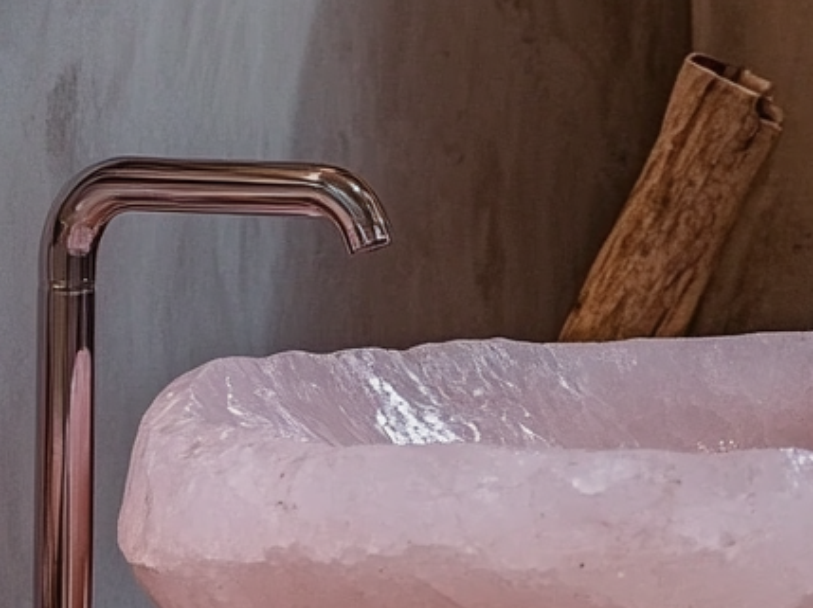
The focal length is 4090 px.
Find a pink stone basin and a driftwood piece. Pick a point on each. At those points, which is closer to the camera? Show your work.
Pink stone basin: pixel (660, 563), depth ≈ 146.6 cm
Driftwood piece: pixel (679, 207), depth ≈ 206.7 cm
Depths: 146.6 < 206.7
Closer to the camera: pink stone basin
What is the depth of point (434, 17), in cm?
201.2
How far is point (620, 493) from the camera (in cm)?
147.5
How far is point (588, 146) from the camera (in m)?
2.120
